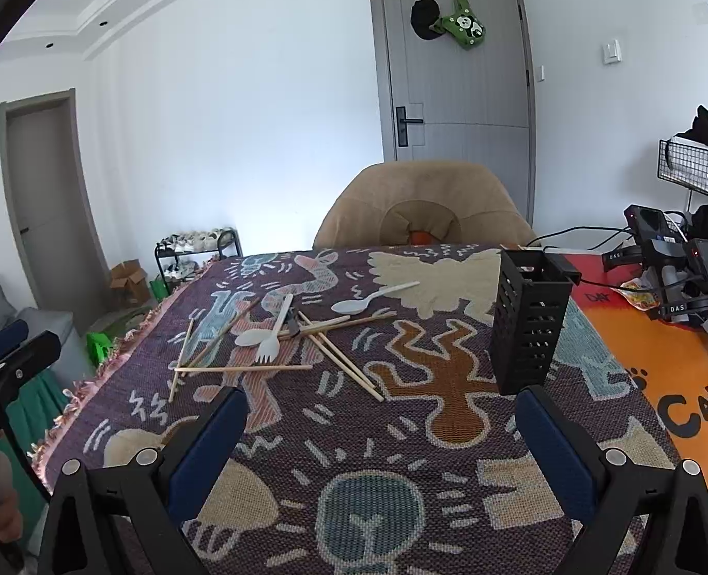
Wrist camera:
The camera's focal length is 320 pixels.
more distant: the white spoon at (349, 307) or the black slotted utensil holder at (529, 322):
the white spoon
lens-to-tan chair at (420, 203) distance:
79 cm
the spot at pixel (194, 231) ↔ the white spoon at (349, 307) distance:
208 cm
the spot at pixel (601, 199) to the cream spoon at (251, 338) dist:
124 cm
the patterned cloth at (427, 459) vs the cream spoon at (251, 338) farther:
the cream spoon
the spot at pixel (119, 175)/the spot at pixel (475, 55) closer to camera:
the spot at pixel (475, 55)
